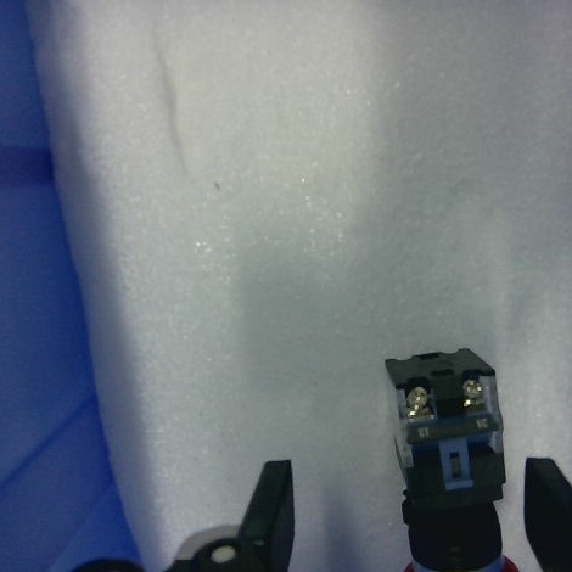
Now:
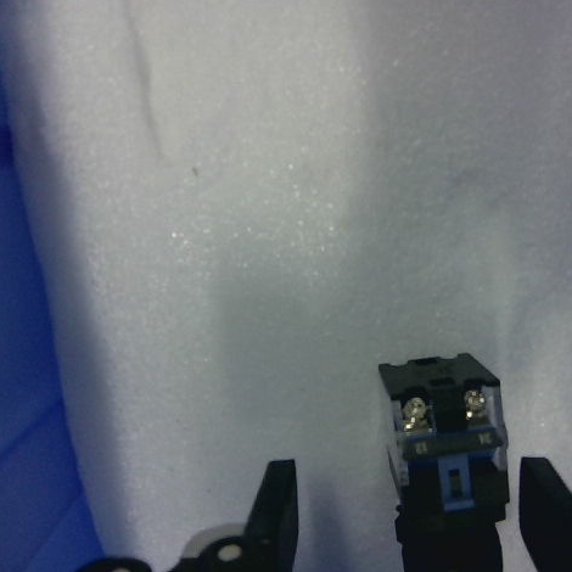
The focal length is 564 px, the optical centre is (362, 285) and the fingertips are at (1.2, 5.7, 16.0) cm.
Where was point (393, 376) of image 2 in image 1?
[398, 368]
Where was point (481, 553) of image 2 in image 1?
[481, 532]
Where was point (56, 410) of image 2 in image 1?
[90, 406]
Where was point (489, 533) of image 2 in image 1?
[488, 512]
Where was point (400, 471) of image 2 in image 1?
[405, 455]
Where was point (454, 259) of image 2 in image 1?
[453, 262]
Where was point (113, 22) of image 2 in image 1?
[144, 55]
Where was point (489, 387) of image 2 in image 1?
[486, 377]
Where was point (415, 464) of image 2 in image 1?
[418, 447]
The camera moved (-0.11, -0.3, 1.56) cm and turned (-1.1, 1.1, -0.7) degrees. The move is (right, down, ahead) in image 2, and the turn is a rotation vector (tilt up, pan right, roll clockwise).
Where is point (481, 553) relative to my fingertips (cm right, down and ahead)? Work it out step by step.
Match in image 1: (481, 532)
Lens distortion: small
With the camera's turn undone = (481, 532) rotated by (1.1, -1.1, 0.7) degrees = (466, 520)
Parallax in y = 520 - 553 = -33 px
Pixels from centre = 520 - 285 = 235 px
Depth = (focal length * move down - pixels from centre * move ahead) / parallax = (564 * (-0.3) - 235 * 1.56) / (-33) = (-169.2 - 366.6) / (-33) = -535.8 / (-33) = 16.2 cm
Right of the camera = (x - centre x) * depth / focal length = (481 - 362) * 16.2 / 564 = 3.4 cm
Down from the camera = (y - centre y) * depth / focal length = (553 - 285) * 16.2 / 564 = 7.7 cm
From the fingertips = (right, down, depth) - fingertips = (3.4, 7.7, 16.2) - (1.2, 5.7, 16.0) = (2.2, 2.0, 0.2) cm
Between the fingers? no
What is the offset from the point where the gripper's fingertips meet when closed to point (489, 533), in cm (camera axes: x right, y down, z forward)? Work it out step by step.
Match in image 1: (488, 512)
Lens distortion: small
With the camera's turn undone = (488, 512) rotated by (1.1, -1.1, 0.7) degrees = (473, 500)
Parallax in y = 500 - 533 = -33 px
Pixels from centre = 500 - 285 = 215 px
Depth = (focal length * move down - pixels from centre * move ahead) / parallax = (564 * (-0.3) - 215 * 1.56) / (-33) = (-169.2 - 335.4) / (-33) = -504.6 / (-33) = 15.3 cm
Right of the camera = (x - centre x) * depth / focal length = (489 - 362) * 15.3 / 564 = 3.4 cm
Down from the camera = (y - centre y) * depth / focal length = (533 - 285) * 15.3 / 564 = 6.7 cm
From the fingertips = (right, down, depth) - fingertips = (3.4, 6.7, 15.3) - (1.2, 5.7, 16.0) = (2.2, 1.0, -0.7) cm
Between the fingers? maybe
